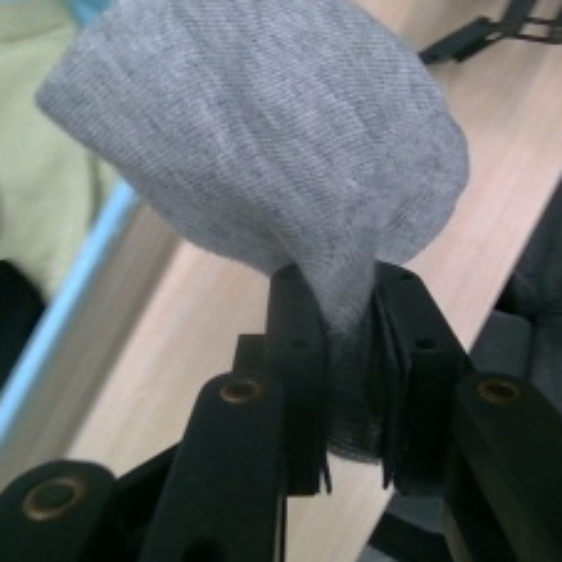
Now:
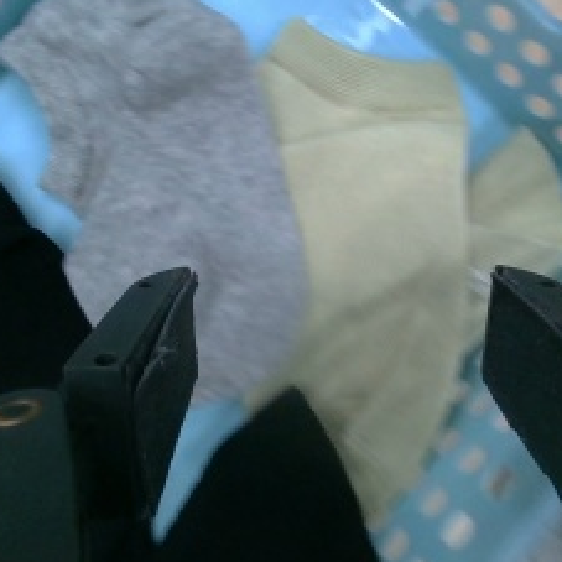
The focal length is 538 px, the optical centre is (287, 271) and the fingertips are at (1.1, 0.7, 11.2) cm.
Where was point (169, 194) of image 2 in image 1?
out of view
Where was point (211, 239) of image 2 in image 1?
out of view
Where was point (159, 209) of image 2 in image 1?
out of view
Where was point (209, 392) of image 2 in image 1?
out of view
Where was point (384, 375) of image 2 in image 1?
[60, 232]
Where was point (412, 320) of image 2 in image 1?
[67, 188]
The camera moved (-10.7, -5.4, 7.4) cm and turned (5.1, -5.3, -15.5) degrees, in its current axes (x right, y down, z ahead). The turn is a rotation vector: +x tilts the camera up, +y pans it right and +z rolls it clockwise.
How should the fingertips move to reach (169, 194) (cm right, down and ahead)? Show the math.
Match in image 1: out of view, so can't triangulate
Estimated depth ≈ 17.2 cm
Right of the camera = (x - centre x) * depth / focal length = (169 - 287) * 17.2 / 538 = -3.8 cm
Down from the camera = (y - centre y) * depth / focal length = (194 - 271) * 17.2 / 538 = -2.5 cm
Offset = (right, down, depth) - fingertips = (-3.8, -2.5, 17.2) - (1.1, 0.7, 11.2) = (-4.9, -3.2, 6.0) cm
Between the fingers? no
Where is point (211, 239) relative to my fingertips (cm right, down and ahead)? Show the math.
Match in image 1: out of view, so can't triangulate
Estimated depth ≈ 17.1 cm
Right of the camera = (x - centre x) * depth / focal length = (211 - 287) * 17.1 / 538 = -2.4 cm
Down from the camera = (y - centre y) * depth / focal length = (239 - 271) * 17.1 / 538 = -1.0 cm
Offset = (right, down, depth) - fingertips = (-2.4, -1.0, 17.1) - (1.1, 0.7, 11.2) = (-3.5, -1.7, 5.9) cm
Between the fingers? no
